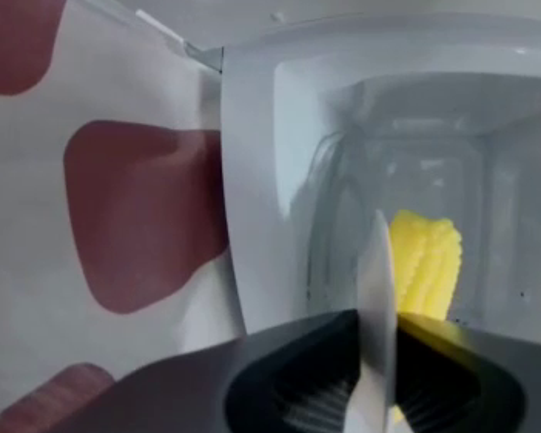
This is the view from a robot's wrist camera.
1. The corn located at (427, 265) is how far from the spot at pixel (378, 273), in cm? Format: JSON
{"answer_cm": 3.3}
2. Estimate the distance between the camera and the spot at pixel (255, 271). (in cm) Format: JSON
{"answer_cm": 11.0}
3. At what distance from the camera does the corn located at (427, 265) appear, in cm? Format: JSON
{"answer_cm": 9.8}
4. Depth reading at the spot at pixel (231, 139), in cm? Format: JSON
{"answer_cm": 10.0}
